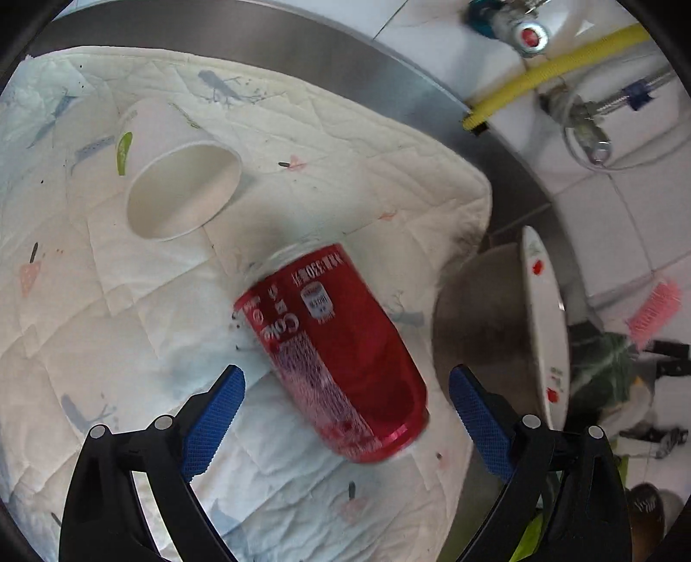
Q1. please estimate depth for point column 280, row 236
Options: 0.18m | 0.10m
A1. 0.18m

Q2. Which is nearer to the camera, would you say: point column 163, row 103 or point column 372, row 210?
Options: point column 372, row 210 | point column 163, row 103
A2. point column 163, row 103

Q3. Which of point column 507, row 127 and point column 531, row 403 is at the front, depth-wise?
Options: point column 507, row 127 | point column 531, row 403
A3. point column 531, row 403

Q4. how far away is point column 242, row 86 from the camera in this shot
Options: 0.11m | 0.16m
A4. 0.16m

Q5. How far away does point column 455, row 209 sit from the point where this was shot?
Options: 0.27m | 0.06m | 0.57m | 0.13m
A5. 0.27m

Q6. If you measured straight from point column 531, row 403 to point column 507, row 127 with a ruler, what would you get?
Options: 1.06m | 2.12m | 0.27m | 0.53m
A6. 0.27m

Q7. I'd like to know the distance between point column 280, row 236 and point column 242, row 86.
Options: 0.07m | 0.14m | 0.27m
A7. 0.14m

